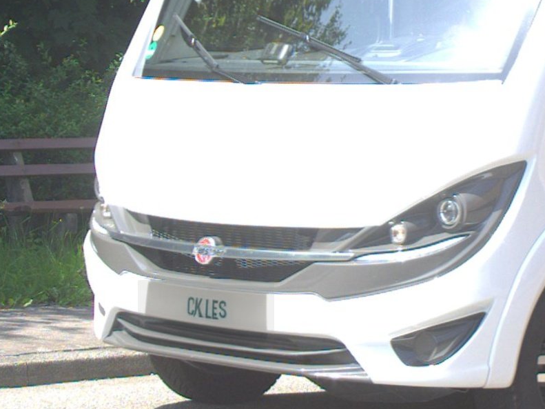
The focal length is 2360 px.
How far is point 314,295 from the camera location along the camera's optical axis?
896 cm

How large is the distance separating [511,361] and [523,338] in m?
0.15

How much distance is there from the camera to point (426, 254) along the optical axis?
874 centimetres

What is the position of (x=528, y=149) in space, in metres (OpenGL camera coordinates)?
(0.92, 0.20, -8.54)

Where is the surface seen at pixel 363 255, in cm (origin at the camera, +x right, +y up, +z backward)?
(34, -19, -875)

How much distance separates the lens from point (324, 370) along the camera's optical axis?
952 centimetres

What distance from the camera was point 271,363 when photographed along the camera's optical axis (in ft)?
33.1

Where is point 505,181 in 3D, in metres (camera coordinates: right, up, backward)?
(0.84, 0.08, -8.52)

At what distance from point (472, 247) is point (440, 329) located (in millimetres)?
318

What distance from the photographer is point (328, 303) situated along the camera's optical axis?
29.5 ft

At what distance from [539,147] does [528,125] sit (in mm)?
121

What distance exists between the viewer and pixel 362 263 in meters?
8.84

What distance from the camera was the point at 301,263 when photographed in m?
9.17

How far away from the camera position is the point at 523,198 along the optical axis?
333 inches

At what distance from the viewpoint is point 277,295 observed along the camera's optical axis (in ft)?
30.2
